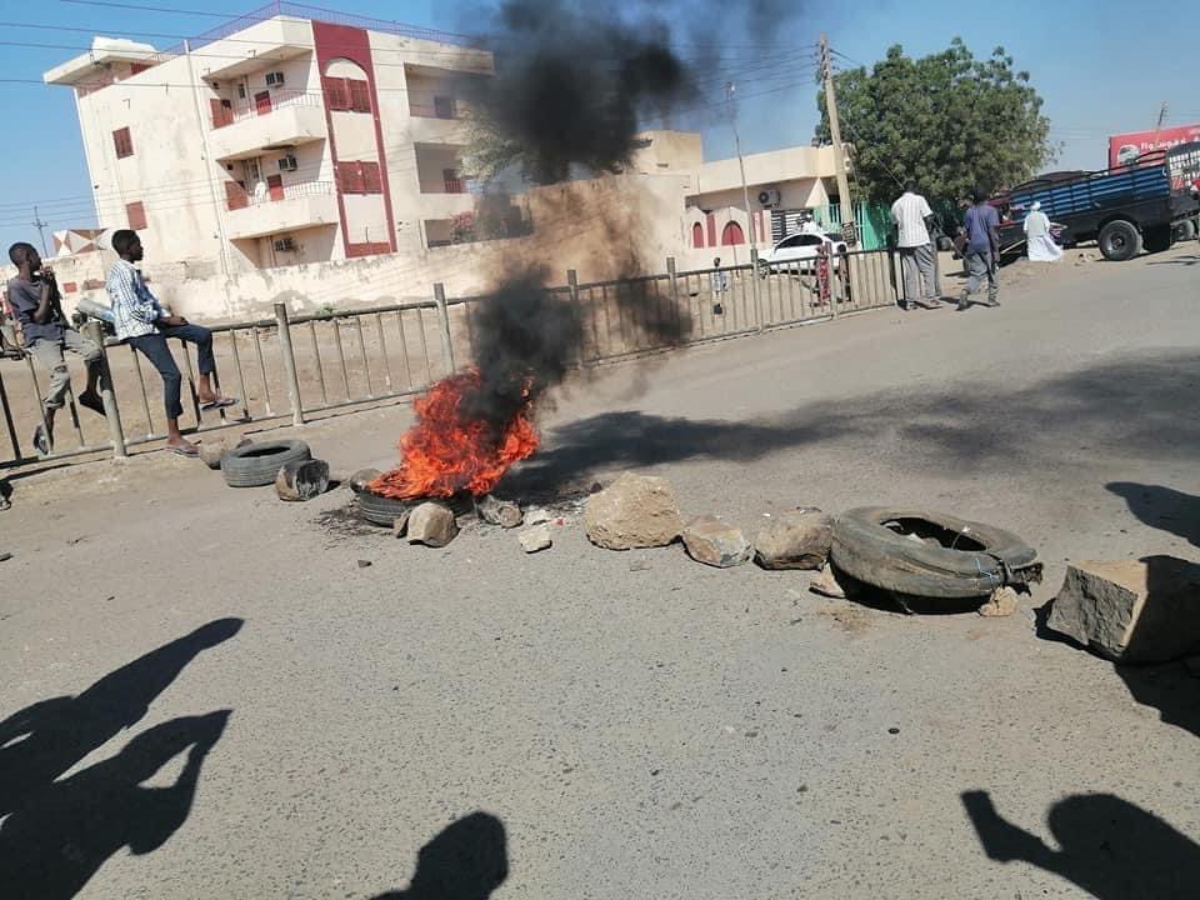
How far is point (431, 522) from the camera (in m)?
5.551
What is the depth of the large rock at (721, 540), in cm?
479.7
